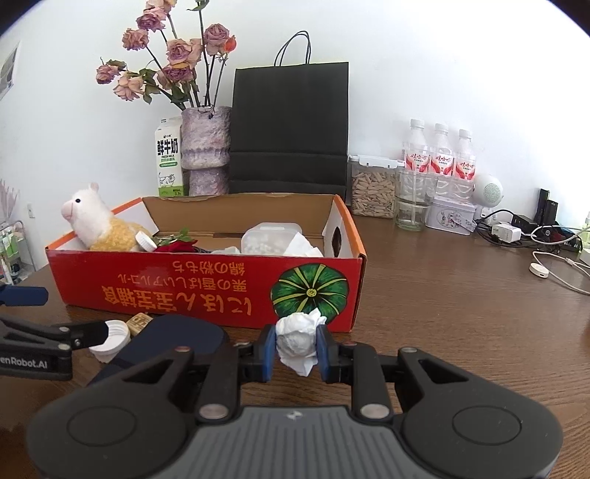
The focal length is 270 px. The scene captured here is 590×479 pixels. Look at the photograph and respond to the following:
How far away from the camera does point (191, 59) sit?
40.8 cm

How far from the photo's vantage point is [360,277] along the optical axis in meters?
0.203

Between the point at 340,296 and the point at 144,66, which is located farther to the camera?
the point at 144,66

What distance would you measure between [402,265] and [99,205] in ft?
1.292

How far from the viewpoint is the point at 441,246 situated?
1.384ft

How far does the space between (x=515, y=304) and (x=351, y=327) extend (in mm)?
228

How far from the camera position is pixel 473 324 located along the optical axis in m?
0.233

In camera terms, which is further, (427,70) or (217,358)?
(427,70)

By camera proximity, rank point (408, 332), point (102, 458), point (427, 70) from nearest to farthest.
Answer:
1. point (102, 458)
2. point (408, 332)
3. point (427, 70)

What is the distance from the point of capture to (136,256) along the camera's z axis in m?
0.198

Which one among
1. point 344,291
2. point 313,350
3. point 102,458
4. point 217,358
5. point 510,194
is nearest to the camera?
point 102,458

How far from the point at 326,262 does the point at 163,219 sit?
0.346 meters

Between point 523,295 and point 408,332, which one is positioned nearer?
point 408,332

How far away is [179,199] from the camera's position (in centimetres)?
40.9

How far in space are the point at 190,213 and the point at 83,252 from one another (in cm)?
23.1

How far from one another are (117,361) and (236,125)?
53.4cm

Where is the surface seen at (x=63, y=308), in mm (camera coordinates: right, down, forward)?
(-272, 50, 233)

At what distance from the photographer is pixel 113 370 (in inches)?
5.38

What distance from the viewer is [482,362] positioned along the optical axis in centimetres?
18.4

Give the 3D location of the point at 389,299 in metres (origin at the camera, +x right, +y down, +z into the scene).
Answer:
(0.099, 0.035, 0.278)

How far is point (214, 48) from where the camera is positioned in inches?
15.97

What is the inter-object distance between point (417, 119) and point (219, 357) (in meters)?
0.630

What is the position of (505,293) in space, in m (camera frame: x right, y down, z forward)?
(0.274, 0.036, 0.281)
